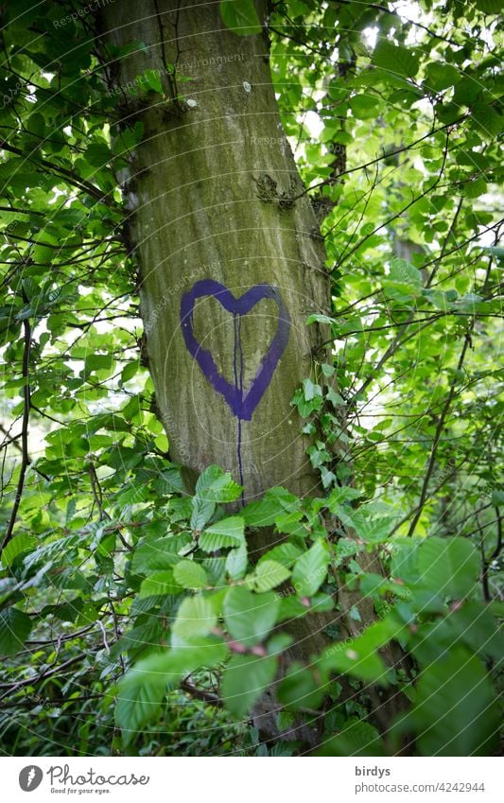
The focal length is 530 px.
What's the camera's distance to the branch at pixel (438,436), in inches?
About 28.7 inches
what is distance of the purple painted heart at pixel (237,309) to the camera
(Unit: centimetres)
About 72.0 centimetres
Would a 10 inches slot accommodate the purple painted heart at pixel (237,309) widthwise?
Yes
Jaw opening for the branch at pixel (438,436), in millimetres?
About 9 millimetres
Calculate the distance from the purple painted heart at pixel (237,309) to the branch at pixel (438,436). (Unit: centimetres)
About 32.3 centimetres
